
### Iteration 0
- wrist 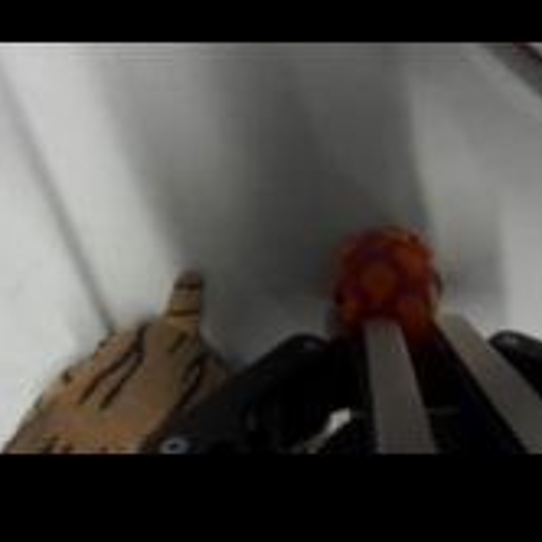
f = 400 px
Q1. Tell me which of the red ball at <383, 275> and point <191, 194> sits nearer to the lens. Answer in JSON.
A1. {"estimate": "red ball at <383, 275>"}

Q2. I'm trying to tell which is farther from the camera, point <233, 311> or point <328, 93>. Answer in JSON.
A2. {"estimate": "point <233, 311>"}

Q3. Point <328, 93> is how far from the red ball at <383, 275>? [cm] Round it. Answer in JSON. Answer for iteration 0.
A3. {"estimate_cm": 7}


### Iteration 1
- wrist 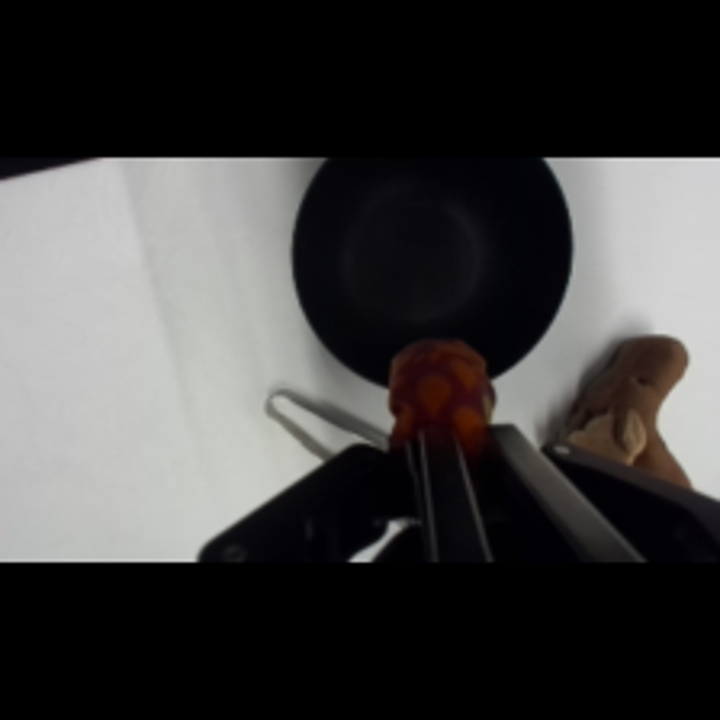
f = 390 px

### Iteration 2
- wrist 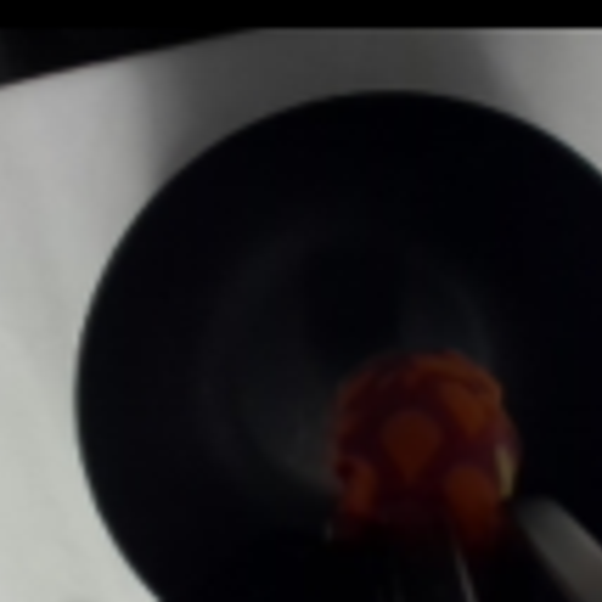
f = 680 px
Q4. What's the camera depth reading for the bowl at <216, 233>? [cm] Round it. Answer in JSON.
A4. {"estimate_cm": 22}

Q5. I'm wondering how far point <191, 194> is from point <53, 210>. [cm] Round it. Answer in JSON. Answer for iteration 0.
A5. {"estimate_cm": 5}

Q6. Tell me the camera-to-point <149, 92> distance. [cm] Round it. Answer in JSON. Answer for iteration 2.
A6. {"estimate_cm": 25}


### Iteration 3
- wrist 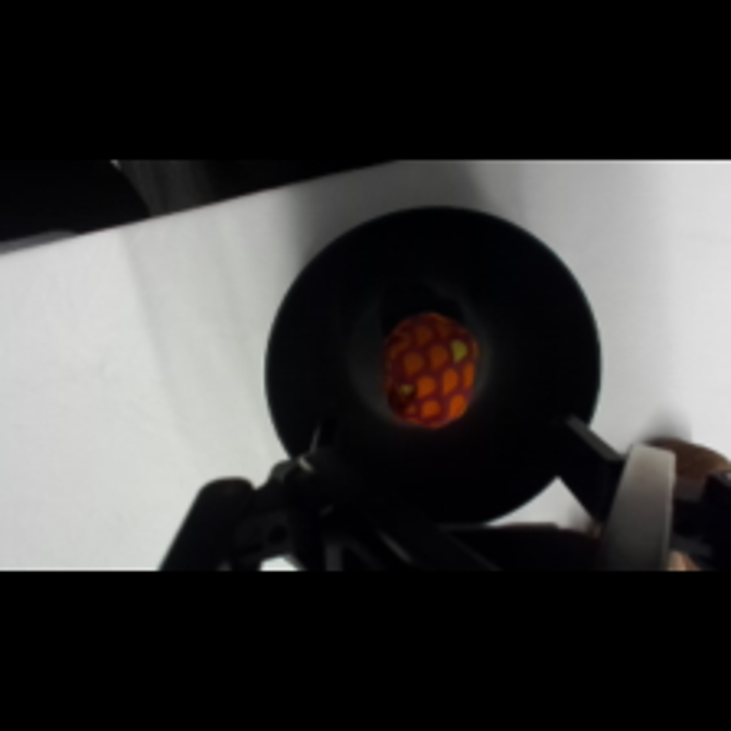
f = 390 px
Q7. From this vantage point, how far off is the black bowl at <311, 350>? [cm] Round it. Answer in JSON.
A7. {"estimate_cm": 24}

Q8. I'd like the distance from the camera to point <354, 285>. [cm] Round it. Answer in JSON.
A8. {"estimate_cm": 24}

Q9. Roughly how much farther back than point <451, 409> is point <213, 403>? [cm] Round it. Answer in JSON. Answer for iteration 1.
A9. {"estimate_cm": 20}

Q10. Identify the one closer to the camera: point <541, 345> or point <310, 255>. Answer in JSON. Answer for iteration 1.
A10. {"estimate": "point <310, 255>"}

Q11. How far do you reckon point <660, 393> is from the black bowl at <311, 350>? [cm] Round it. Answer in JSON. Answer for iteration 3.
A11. {"estimate_cm": 24}

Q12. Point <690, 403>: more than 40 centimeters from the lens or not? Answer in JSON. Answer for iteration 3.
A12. {"estimate": false}

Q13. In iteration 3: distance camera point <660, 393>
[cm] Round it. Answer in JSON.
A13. {"estimate_cm": 27}

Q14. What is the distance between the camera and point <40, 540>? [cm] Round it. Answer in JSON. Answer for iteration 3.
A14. {"estimate_cm": 29}

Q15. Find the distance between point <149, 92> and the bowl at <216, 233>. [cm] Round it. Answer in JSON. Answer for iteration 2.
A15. {"estimate_cm": 6}

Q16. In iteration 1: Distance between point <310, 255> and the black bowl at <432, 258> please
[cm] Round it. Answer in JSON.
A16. {"estimate_cm": 10}

